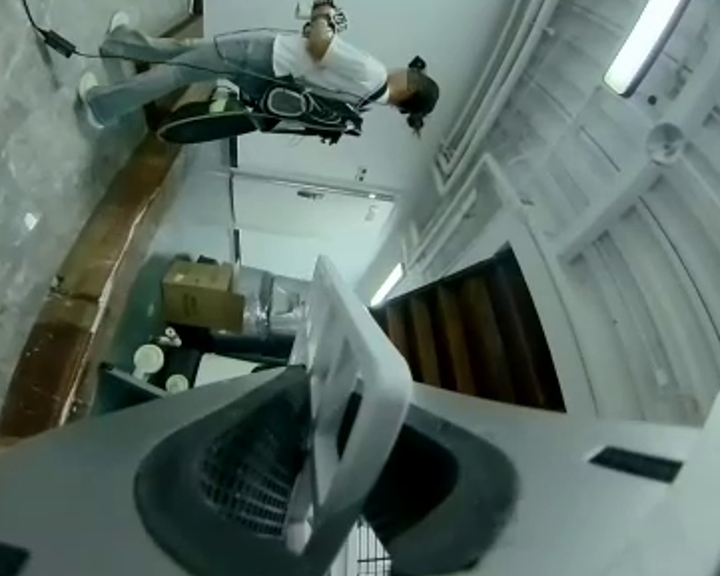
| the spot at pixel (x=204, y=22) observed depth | 151 cm. |
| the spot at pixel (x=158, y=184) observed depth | 127 cm. |
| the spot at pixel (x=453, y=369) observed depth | 237 cm. |
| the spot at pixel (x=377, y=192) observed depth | 337 cm. |
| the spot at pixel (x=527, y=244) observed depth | 204 cm. |
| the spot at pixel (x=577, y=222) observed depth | 168 cm. |
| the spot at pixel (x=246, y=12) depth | 152 cm. |
